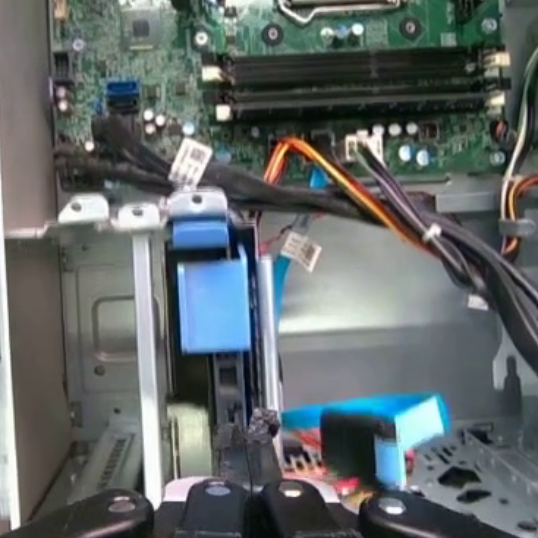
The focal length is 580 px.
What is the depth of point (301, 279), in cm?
33.3
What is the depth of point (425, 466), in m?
0.296
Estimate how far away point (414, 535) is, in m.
0.100
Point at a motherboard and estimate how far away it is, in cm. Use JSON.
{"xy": [242, 6], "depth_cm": 31.5}
